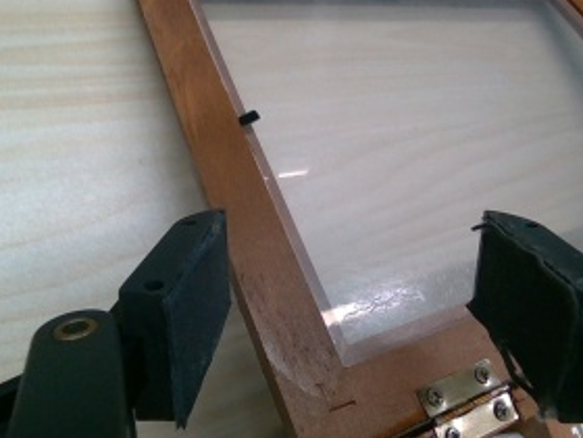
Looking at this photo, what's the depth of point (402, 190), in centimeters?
Depth: 19.0 centimeters.
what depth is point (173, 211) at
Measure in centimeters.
The depth is 15.7 centimeters.
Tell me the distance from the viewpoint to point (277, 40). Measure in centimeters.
20.0 centimeters, roughly.
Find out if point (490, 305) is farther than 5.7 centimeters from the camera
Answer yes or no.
yes
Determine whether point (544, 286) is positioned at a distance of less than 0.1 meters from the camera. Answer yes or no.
yes
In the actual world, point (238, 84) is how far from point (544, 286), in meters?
Approximately 0.144 meters.
